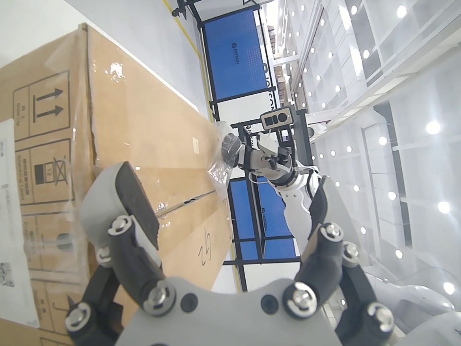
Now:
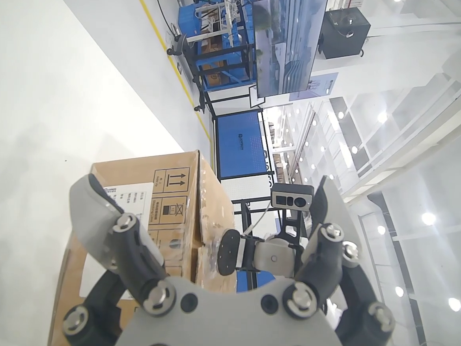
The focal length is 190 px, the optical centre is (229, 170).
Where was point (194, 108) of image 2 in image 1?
[172, 13]
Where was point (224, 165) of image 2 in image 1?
[219, 86]
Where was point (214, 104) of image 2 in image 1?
[197, 5]
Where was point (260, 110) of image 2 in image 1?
[257, 7]
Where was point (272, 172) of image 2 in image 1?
[273, 88]
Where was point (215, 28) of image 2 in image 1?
out of view
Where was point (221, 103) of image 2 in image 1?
[205, 2]
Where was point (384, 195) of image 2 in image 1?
[391, 104]
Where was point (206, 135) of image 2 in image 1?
[194, 50]
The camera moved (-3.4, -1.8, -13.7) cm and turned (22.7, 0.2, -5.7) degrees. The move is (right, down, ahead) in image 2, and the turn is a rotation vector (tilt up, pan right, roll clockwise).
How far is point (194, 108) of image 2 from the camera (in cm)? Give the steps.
Match in image 1: (172, 13)
Lens distortion: too large to triangulate
Depth by eye ≈ 293.1 cm
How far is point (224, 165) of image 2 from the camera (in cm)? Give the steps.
Match in image 1: (219, 86)
Lens distortion: small
Corrected for the turn = (219, 86) rotated by (-22.7, -0.2, 5.7) degrees = (223, 166)
Shift in x = 223 - 224 = -1 px, too small to triangulate
Depth by eye ≈ 373.7 cm
